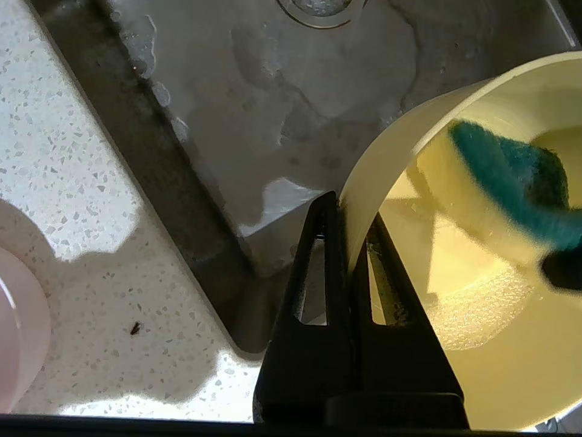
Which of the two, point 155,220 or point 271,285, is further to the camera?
point 271,285

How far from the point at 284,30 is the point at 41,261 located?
0.37 m

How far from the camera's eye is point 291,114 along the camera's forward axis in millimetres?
463

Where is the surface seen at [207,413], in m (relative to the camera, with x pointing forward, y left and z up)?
(0.232, 0.049, -0.115)

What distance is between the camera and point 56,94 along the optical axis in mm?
231

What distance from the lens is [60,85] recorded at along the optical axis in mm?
231

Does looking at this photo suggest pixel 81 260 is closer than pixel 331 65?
Yes

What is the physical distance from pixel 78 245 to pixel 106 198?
3.1 centimetres

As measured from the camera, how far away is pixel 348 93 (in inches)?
18.48

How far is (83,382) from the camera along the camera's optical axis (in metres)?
0.23

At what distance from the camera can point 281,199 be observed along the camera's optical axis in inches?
17.83

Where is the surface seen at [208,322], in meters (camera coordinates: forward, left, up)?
(0.234, 0.048, -0.062)

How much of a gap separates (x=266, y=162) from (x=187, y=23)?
0.19m

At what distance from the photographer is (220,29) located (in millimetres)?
467

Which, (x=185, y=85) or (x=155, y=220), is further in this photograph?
(x=185, y=85)

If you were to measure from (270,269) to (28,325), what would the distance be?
273 mm

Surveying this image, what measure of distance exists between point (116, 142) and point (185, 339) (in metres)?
0.12

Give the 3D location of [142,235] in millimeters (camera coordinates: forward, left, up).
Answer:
(233, 86, -10)

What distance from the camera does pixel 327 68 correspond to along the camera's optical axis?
470mm

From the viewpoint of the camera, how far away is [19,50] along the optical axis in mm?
230

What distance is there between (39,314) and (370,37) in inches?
17.46
